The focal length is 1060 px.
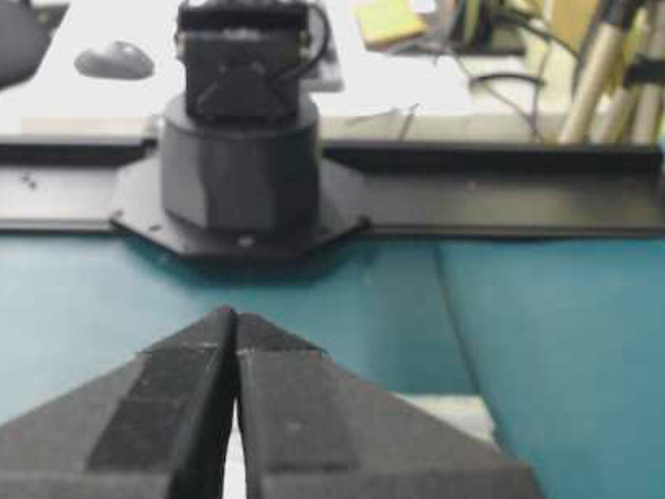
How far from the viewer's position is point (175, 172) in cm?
75.2

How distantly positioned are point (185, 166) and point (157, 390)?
63.7 centimetres

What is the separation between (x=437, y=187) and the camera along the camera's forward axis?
87.4cm

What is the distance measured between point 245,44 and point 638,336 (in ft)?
1.03

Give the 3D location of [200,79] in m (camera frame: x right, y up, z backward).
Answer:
(-0.088, 0.113, -0.711)

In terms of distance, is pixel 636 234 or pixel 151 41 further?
pixel 151 41

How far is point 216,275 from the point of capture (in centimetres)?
73.9

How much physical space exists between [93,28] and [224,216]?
2.293 ft

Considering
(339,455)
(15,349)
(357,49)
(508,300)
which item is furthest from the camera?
(357,49)

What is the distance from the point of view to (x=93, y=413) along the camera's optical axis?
0.10m

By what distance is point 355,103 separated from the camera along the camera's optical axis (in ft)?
4.05

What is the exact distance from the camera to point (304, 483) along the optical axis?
8.6cm

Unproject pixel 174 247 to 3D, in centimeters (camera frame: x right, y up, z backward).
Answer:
(-11.0, 0.1, -73.1)

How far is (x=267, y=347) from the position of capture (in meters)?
0.13

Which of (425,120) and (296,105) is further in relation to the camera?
(425,120)

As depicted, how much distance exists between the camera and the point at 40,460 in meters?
0.09

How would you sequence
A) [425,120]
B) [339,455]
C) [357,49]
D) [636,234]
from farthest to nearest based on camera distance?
1. [357,49]
2. [425,120]
3. [636,234]
4. [339,455]

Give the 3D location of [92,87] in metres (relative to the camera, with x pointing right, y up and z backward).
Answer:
(-0.269, 0.181, -1.184)

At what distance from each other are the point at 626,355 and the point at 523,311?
7.4cm

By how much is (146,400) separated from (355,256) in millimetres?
664

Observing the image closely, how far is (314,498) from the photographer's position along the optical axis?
83 mm

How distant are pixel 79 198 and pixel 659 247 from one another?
0.44 m

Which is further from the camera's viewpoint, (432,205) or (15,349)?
(432,205)
